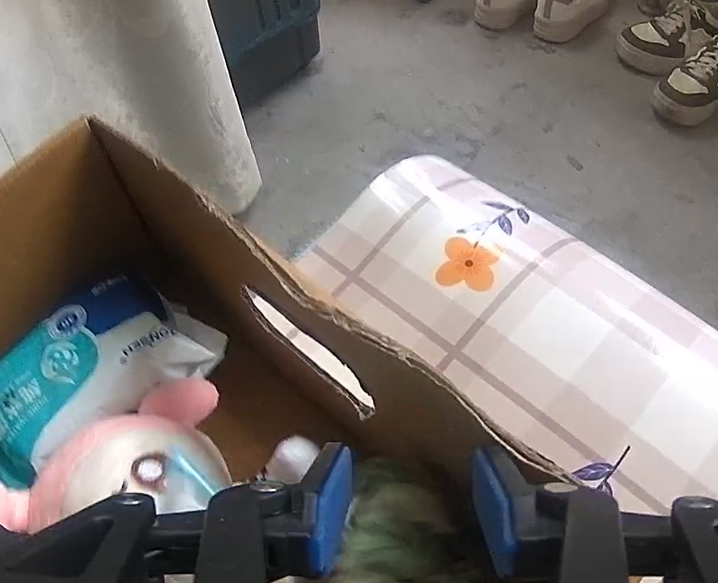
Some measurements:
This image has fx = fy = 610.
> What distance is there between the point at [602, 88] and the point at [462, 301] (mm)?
857 millimeters
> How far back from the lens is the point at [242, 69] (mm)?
952 millimeters
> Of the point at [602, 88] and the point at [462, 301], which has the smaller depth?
the point at [462, 301]
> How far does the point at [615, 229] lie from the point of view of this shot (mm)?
843 millimeters
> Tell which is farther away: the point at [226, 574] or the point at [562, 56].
the point at [562, 56]
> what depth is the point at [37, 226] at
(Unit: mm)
273 millimeters
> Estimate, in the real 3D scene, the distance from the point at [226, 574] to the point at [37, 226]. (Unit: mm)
257 millimeters
